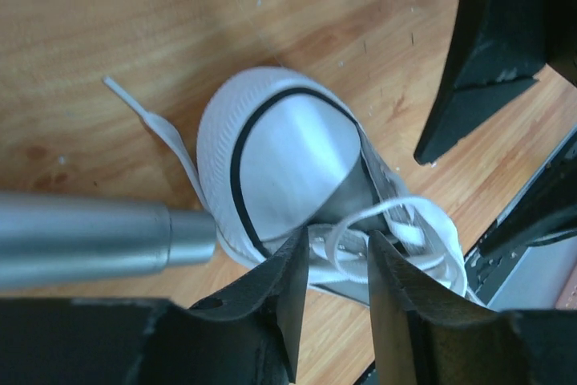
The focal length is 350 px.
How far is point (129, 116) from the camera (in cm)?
13.8
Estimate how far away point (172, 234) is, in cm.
13.7
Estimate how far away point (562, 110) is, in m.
0.450
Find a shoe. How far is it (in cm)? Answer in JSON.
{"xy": [293, 172], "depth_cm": 14.4}
